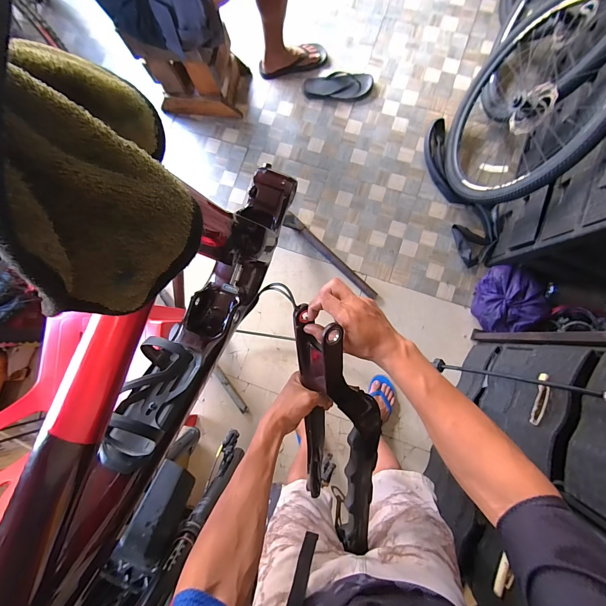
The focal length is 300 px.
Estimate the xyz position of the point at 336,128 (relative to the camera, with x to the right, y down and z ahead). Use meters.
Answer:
(0.151, -0.789, 1.379)

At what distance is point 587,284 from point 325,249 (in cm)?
93.9

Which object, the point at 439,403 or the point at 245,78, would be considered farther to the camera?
the point at 245,78

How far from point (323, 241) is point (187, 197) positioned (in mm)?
1229

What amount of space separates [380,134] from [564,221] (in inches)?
32.30

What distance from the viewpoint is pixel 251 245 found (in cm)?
41.8

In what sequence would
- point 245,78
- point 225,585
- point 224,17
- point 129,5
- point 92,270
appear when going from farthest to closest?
point 245,78 > point 224,17 > point 129,5 > point 225,585 > point 92,270

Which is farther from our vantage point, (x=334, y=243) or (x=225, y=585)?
(x=334, y=243)

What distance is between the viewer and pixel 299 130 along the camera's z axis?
140.0cm

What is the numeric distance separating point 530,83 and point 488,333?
1.05 metres

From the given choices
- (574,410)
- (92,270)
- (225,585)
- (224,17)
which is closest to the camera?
(92,270)

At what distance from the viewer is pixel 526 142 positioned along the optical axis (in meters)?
1.24

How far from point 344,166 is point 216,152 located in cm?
60.1

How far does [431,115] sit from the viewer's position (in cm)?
134.6

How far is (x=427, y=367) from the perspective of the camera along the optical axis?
0.41 m

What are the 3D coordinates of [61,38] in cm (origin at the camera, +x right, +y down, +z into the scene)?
(-117.4, -128.6, 148.0)

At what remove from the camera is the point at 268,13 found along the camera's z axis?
1204 millimetres

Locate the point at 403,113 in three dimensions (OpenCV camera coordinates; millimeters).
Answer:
(451, -847, 1364)

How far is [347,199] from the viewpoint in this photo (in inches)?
52.92

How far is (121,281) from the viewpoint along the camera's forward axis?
0.13m

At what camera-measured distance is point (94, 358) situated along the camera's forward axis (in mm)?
251

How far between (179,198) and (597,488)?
78.5cm

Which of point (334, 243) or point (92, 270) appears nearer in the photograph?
point (92, 270)
